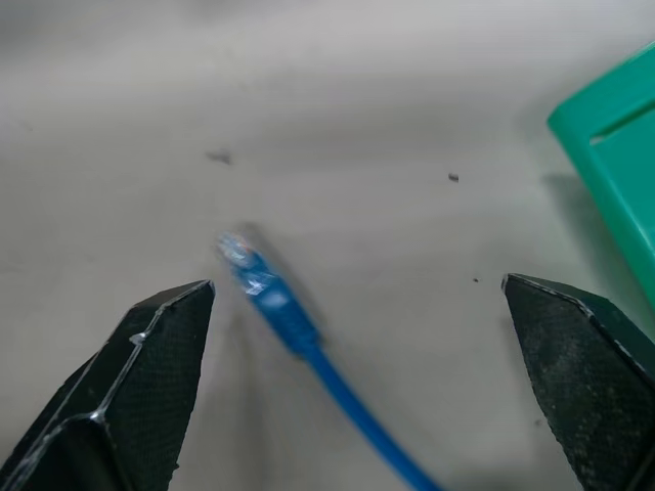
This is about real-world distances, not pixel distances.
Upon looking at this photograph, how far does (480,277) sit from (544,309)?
41 mm

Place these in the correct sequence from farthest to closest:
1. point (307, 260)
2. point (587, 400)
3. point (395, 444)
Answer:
point (307, 260), point (395, 444), point (587, 400)

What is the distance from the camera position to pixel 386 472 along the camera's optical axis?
0.10 meters

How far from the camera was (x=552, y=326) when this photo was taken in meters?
0.08

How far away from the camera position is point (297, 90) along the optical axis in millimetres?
155

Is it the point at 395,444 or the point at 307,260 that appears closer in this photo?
the point at 395,444

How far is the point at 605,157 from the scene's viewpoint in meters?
0.12

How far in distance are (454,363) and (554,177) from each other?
7.7 cm

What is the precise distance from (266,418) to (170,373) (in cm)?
3.8

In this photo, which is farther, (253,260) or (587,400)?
(253,260)

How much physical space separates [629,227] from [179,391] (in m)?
0.12

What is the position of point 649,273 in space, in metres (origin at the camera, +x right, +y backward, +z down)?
(0.089, -0.109, 0.008)

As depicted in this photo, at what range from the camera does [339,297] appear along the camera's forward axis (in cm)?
12.1

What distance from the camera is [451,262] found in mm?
125

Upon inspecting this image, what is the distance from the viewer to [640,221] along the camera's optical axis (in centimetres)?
11.0

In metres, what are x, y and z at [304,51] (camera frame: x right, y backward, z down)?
(-0.007, -0.165, -0.079)

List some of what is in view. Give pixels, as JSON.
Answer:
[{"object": "cable", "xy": [281, 308]}]

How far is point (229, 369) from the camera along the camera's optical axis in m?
0.11
